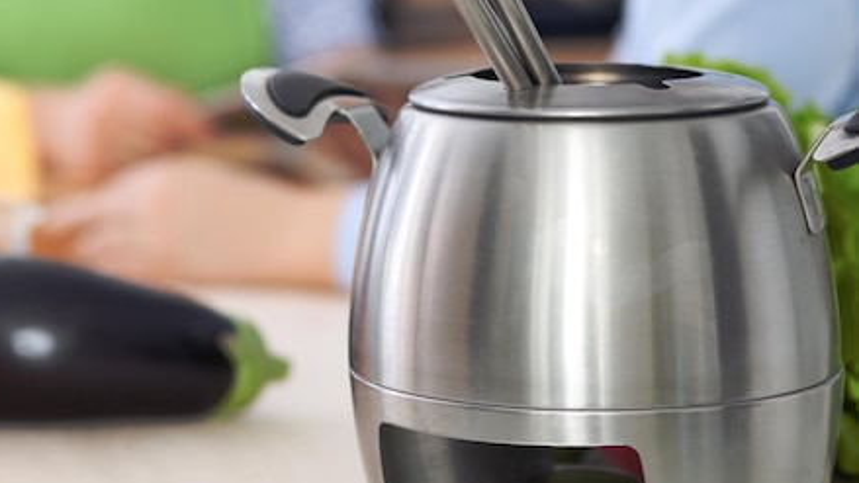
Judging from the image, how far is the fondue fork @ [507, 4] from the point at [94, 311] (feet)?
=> 1.1 feet.
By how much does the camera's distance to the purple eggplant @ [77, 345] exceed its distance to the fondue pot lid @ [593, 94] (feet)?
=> 0.8 feet.
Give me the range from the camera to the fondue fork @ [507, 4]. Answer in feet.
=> 3.2 feet.
